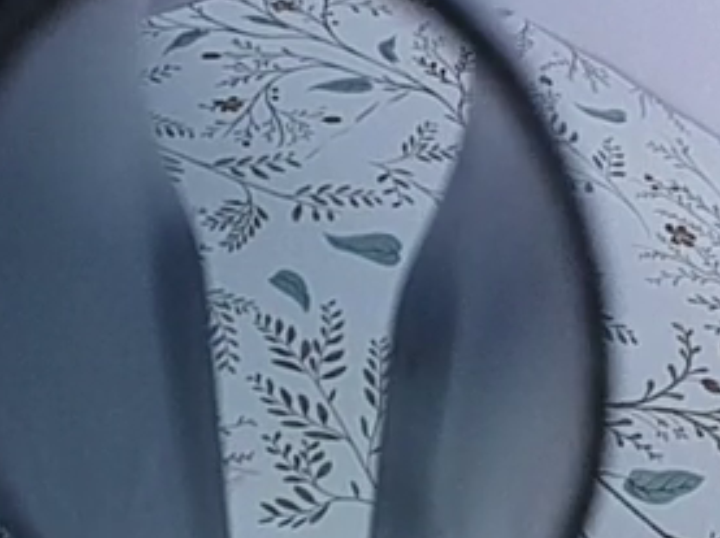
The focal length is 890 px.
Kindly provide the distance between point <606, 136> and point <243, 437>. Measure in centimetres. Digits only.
25.1

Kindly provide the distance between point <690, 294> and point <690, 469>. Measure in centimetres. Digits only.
8.9

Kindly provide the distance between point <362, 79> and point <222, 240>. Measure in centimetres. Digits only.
13.8

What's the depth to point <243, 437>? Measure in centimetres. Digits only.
29.1

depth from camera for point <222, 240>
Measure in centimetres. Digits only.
35.8

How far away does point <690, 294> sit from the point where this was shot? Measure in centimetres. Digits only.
35.9

